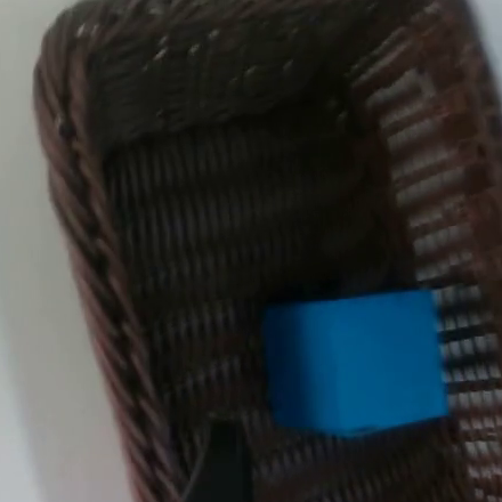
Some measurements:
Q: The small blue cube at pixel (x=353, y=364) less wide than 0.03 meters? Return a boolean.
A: false
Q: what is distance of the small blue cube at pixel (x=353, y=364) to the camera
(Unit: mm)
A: 265 millimeters
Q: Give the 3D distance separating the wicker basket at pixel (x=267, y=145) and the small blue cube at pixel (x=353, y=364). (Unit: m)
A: 0.114 meters
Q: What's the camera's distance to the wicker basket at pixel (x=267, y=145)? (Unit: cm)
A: 32.5 centimeters
